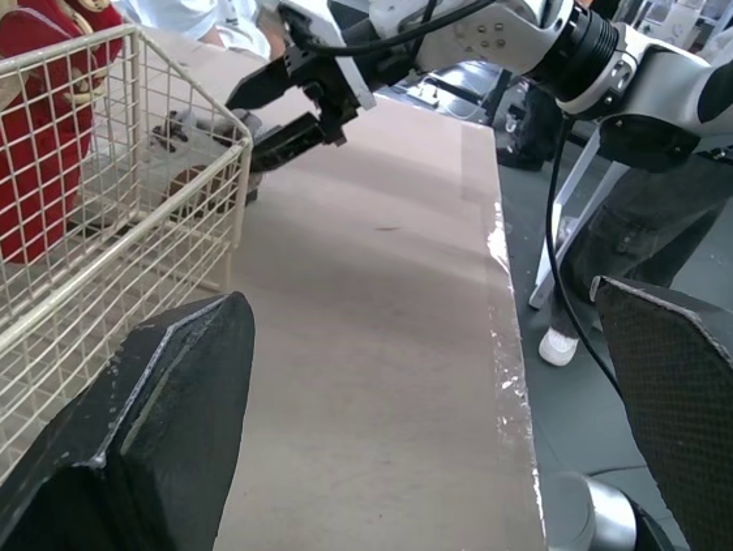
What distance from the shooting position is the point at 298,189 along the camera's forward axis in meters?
0.447

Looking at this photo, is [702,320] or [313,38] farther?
[313,38]

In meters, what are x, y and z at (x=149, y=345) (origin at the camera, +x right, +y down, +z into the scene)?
(-0.029, 0.009, 0.069)

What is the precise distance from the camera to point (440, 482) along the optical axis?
0.855 feet

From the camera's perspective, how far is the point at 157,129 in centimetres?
35.8

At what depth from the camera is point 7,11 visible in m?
0.205

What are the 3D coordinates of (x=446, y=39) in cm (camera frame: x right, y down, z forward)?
(5.2, -15.0, 32.5)

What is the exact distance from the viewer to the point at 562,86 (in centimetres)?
34.4

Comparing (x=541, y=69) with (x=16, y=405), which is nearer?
(x=16, y=405)

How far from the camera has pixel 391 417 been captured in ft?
0.939

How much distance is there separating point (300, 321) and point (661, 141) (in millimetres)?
271

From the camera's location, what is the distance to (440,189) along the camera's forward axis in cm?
51.1

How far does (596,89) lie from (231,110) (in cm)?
25.2

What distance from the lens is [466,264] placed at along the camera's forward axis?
1.380 feet

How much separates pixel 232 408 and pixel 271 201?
13.74 inches

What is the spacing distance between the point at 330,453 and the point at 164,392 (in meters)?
0.209

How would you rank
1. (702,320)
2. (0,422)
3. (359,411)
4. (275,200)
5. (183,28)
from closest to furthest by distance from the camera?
(702,320) → (0,422) → (359,411) → (275,200) → (183,28)

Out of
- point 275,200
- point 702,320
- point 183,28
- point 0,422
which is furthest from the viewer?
point 183,28

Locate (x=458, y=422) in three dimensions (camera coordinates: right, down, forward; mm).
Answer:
(53, 83, 294)

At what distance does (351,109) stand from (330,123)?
1.8 centimetres

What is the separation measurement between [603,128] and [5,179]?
36.7cm

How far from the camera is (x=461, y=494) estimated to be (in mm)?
258

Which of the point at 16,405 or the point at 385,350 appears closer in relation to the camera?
the point at 16,405
